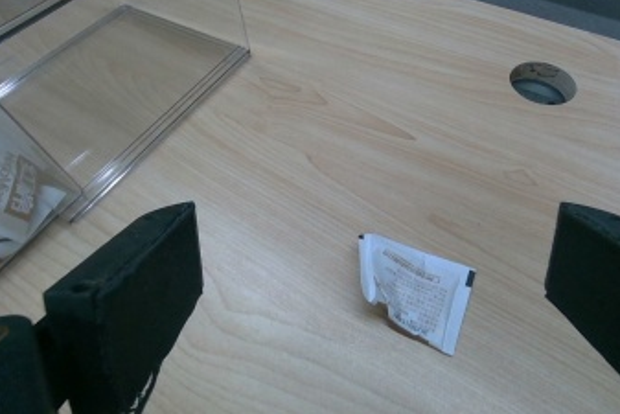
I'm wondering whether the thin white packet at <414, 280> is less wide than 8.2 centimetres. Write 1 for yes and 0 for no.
1
